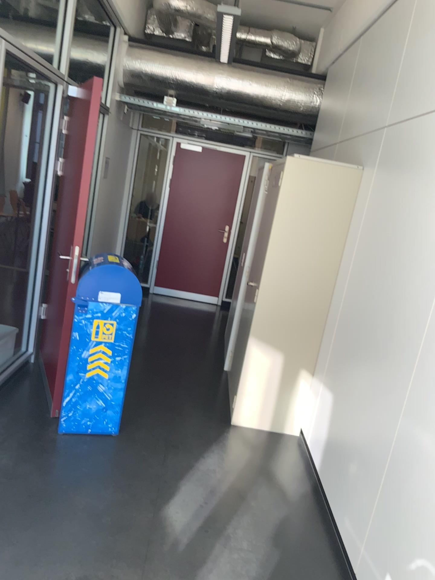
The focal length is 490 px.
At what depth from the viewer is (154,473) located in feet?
8.98

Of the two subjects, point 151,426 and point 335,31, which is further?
point 335,31

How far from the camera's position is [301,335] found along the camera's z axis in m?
3.38

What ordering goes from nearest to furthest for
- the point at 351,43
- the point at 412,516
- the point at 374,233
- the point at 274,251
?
1. the point at 412,516
2. the point at 374,233
3. the point at 274,251
4. the point at 351,43

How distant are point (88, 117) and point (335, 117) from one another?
225 cm

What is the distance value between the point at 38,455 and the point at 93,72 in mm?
2277

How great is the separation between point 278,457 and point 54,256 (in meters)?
2.02

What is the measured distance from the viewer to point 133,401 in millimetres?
3584

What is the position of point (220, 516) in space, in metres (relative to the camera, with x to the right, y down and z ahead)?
(0.01, 1.17, 2.49)

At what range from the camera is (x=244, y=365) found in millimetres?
3389

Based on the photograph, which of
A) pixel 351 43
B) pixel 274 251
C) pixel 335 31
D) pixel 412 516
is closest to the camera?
pixel 412 516

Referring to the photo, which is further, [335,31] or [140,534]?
[335,31]

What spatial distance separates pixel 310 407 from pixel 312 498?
66cm

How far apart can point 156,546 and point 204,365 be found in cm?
238

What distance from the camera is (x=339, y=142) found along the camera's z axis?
392 centimetres

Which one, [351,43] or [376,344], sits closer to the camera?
[376,344]

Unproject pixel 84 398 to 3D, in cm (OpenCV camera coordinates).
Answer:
(-82, 67, 294)

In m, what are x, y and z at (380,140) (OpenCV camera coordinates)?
(0.96, -0.87, 2.86)

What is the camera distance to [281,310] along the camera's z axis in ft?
10.9

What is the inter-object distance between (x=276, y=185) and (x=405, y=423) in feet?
8.16

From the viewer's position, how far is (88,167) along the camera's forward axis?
2842 mm

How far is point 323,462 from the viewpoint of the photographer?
2.81m

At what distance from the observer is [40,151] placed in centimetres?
350
